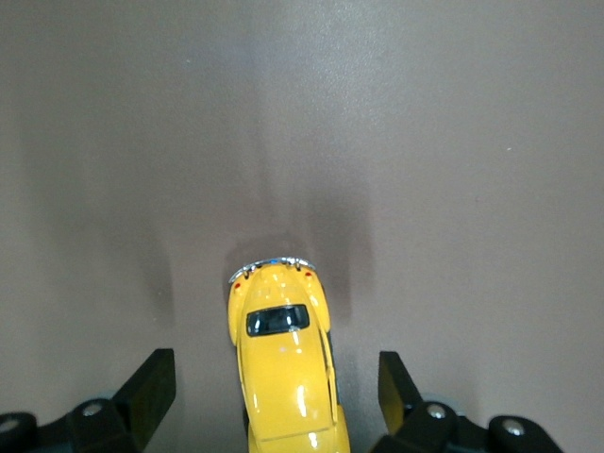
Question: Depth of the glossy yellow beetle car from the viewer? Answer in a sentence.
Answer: I'd say 14.8 centimeters.

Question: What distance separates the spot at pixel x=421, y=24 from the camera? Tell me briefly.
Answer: 18.0 centimeters or so.

